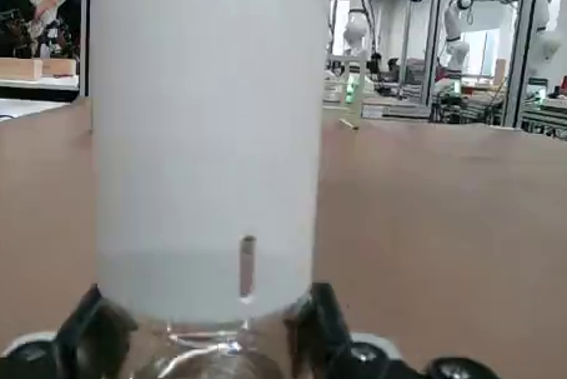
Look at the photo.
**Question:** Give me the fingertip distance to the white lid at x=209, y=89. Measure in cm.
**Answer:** 8.0 cm.

